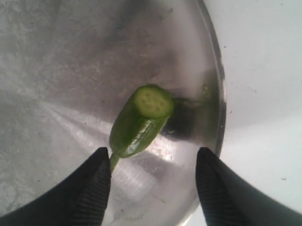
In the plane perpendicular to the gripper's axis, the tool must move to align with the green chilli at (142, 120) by 0.3 in left and 0.6 in up.
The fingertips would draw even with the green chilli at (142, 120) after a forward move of 0.9 in.
